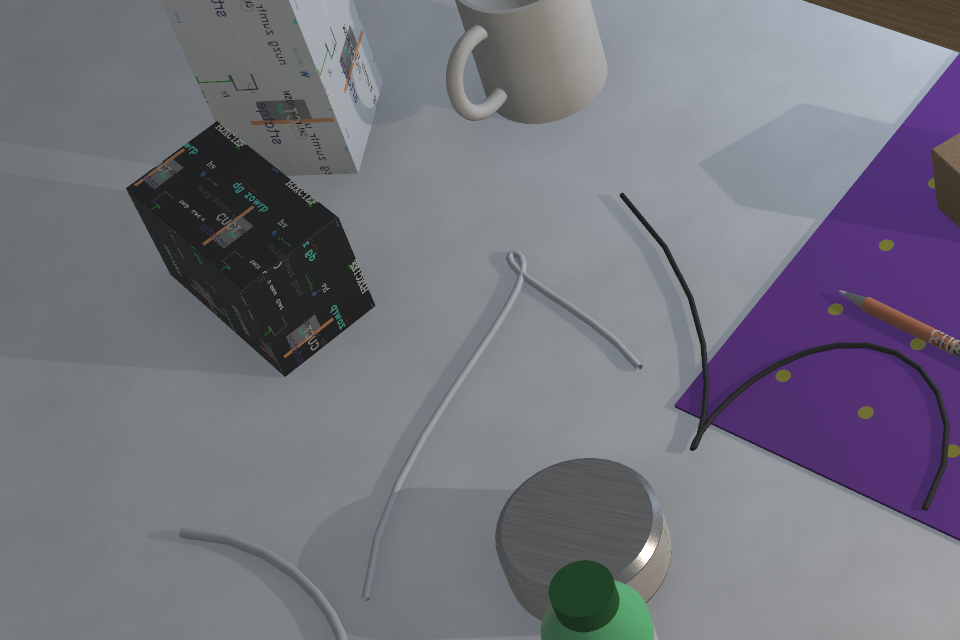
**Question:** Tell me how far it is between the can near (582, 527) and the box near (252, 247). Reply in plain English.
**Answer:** Straight-line distance, the can near (582, 527) to the box near (252, 247): 0.8 ft.

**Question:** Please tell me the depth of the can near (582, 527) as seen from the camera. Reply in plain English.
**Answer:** In this image, the depth of the can near (582, 527) is roughly 3.6 ft.

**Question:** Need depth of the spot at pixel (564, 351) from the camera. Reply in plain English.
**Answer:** The spot at pixel (564, 351) has a depth from the camera of 4.0 ft.

